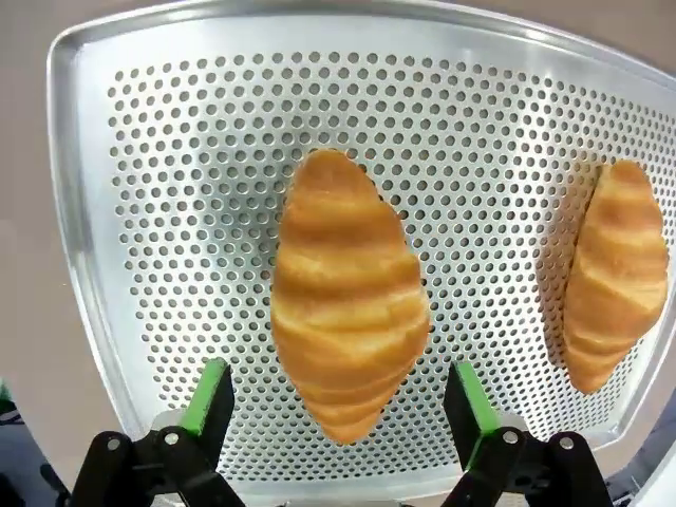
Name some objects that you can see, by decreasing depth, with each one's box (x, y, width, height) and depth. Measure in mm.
1. golden bread roll: [563, 161, 105, 233]; 157 mm
2. perforated metal tray: [49, 0, 627, 505]; 150 mm
3. golden bread roll: [271, 150, 159, 294]; 139 mm

